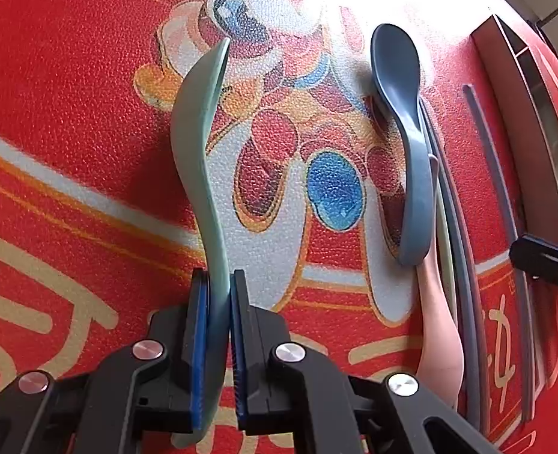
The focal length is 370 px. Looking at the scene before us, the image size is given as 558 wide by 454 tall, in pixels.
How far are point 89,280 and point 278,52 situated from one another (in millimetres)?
145

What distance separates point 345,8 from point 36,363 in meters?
0.269

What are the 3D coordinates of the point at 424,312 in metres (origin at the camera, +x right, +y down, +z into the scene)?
(0.073, 0.043, 0.171)

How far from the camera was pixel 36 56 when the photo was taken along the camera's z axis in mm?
118

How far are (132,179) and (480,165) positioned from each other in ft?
0.800

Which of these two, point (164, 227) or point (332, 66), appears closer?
point (164, 227)

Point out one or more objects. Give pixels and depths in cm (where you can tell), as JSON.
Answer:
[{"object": "mint green spoon", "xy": [202, 145]}, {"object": "red mat", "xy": [6, 85], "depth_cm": 10.9}]

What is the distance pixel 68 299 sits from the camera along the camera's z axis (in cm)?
10.7

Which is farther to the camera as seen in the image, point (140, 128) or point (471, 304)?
point (471, 304)

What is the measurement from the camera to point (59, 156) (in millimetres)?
116

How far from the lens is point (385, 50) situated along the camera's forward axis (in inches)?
8.04

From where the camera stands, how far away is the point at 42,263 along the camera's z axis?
105 mm

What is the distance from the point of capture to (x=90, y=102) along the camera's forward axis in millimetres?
126

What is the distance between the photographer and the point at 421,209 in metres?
0.173

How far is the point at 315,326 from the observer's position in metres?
0.149

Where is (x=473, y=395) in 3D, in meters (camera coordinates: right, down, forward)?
(0.119, 0.101, 0.183)

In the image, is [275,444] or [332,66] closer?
[275,444]

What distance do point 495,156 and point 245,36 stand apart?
0.729 feet
